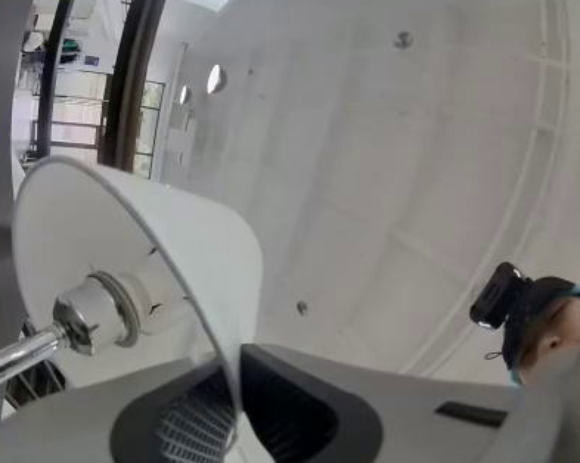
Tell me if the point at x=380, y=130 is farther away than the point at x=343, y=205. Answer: no
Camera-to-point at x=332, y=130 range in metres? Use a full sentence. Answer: Measured from the camera, the point at x=332, y=130 is 2.8 metres away.
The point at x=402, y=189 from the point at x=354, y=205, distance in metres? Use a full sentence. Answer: The point at x=402, y=189 and the point at x=354, y=205 are 0.6 metres apart.
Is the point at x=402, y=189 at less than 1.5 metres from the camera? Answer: no
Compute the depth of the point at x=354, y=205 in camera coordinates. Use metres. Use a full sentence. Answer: The distance between the lens and the point at x=354, y=205 is 2.7 metres.
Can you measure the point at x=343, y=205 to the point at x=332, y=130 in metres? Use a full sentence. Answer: The actual distance between the point at x=343, y=205 and the point at x=332, y=130 is close to 1.0 metres.
